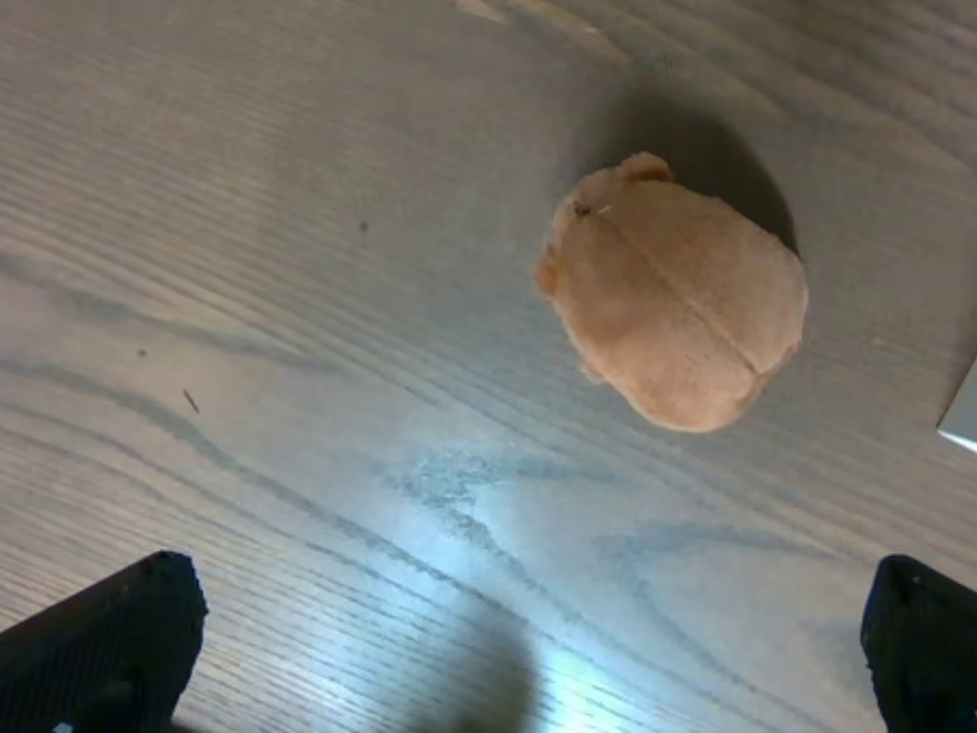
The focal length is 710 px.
Input: Is the pixel column number of the brown plush toy higher than that of the image's centre column?
Output: yes
Input: If this photo were cut into a left photo and a right photo, which one, left or right, would the brown plush toy mostly be missing from?
Output: left
